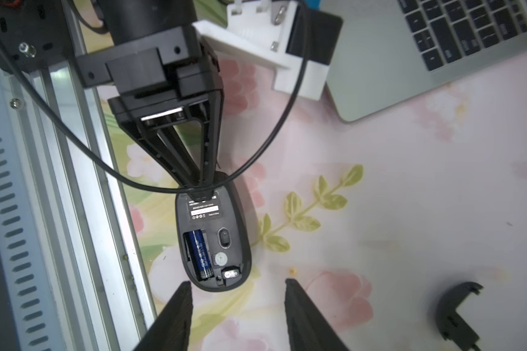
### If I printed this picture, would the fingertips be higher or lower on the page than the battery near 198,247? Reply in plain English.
In the picture, the fingertips appear lower than the battery near 198,247.

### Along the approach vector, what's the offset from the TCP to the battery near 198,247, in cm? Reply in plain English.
To be level with the battery near 198,247, the gripper must still advance 6.7 cm.

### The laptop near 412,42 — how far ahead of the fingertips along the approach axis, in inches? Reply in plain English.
The approach depth from the fingertips to the laptop near 412,42 is about 6.6 in.

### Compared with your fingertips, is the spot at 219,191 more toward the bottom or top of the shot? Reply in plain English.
The spot at 219,191 is nearer the top of the shot than the fingertips.

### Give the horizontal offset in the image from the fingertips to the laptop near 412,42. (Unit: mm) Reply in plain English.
I need to move sideways to line up with the laptop near 412,42, and the move is 166 mm right.

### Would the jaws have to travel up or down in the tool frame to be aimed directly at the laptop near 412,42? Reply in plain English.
To aim directly at the laptop near 412,42, the end effector must shift, in its own frame, up.

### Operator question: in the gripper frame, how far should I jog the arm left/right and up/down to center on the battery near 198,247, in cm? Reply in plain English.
The sideways and vertical offset from the gripper's axis to the battery near 198,247 is 3.4 cm left and 4.0 cm down.

